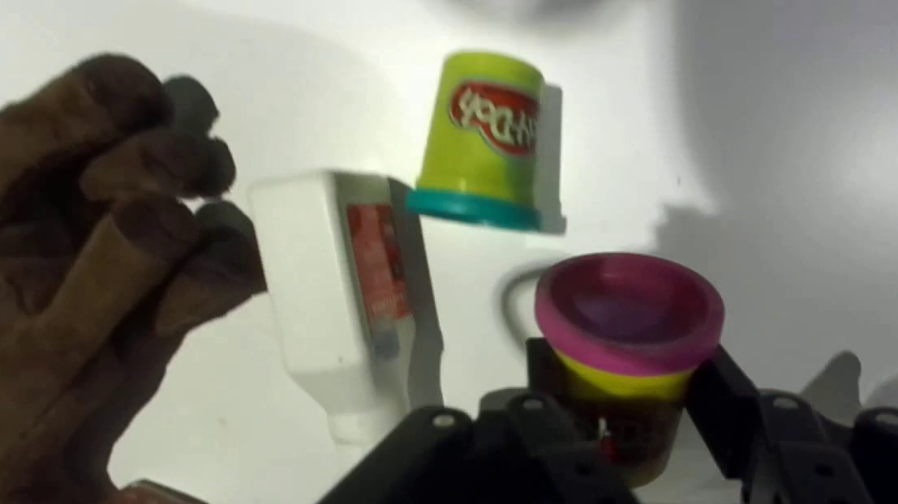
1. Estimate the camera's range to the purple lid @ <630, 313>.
Roughly 0.171 m.
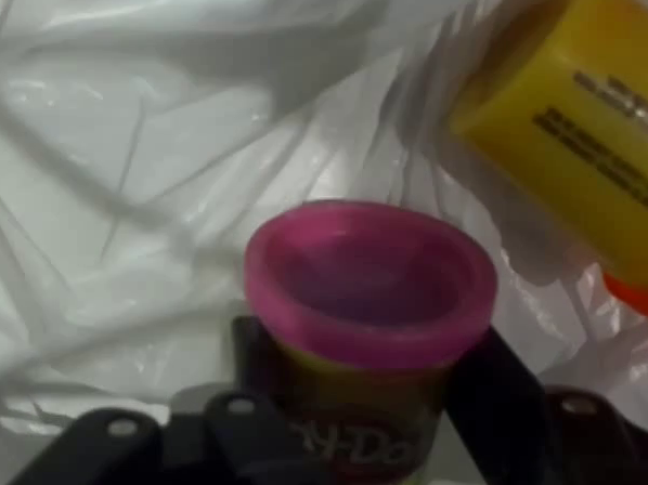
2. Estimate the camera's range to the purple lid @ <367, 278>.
Roughly 0.171 m.
